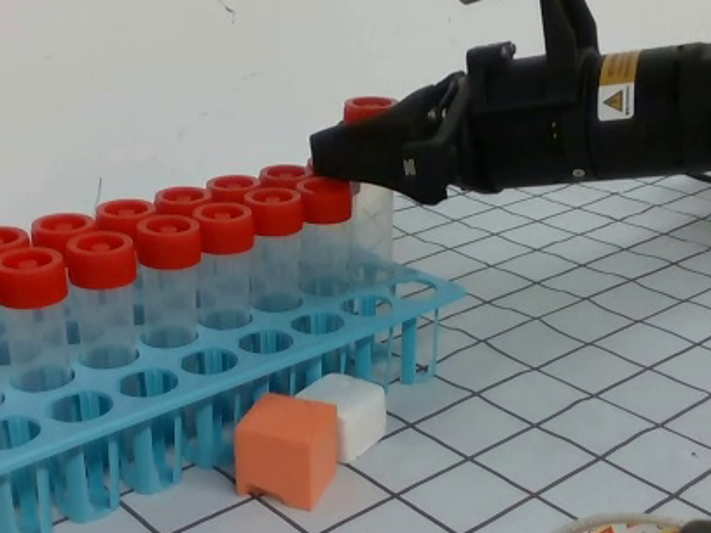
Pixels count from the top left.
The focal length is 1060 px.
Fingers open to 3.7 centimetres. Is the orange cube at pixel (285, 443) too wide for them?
Yes.
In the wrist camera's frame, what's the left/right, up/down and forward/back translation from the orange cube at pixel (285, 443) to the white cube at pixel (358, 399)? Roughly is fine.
Right 3 centimetres; up 2 centimetres; forward 4 centimetres.
